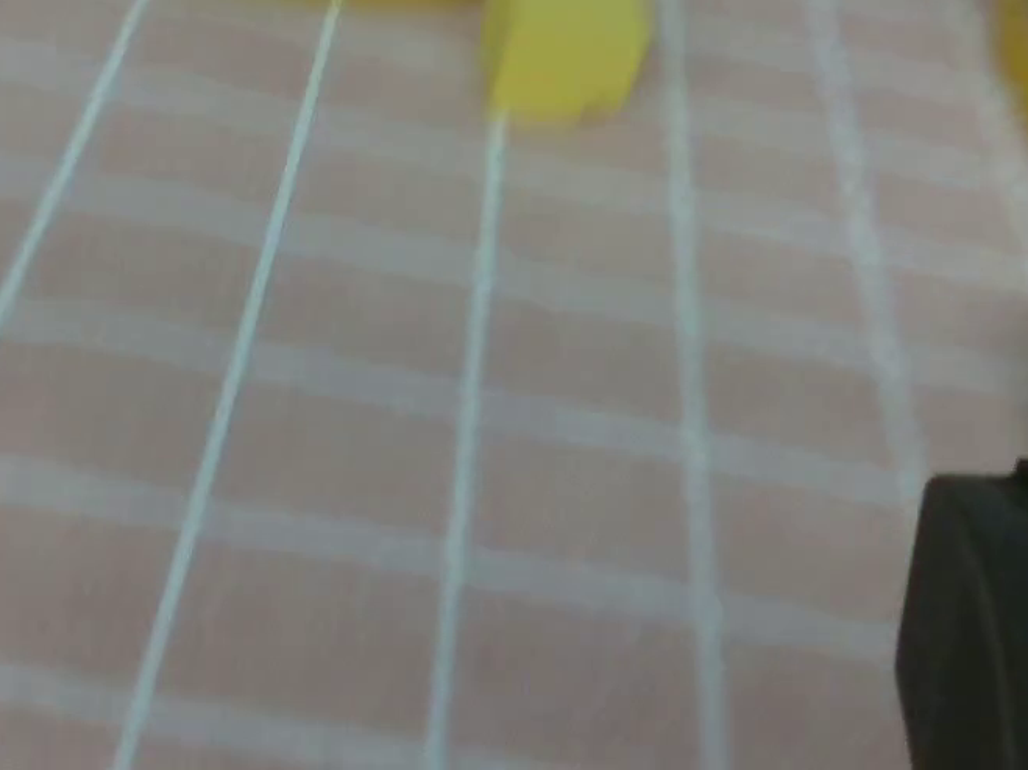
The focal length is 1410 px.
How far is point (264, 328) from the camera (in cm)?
29.1
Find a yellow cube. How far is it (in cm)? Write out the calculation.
Pixel: (562, 11)
Endpoints: (483, 24), (647, 47)
Apparent span = √((647 − 483)² + (47 − 24)²) = 166 px
True span ≈ 4.1 cm
Depth = focal length × true span / apparent span = 1410 × 4.1 / 166 = 34.8 cm
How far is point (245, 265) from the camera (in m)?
0.303
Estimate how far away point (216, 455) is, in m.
0.265
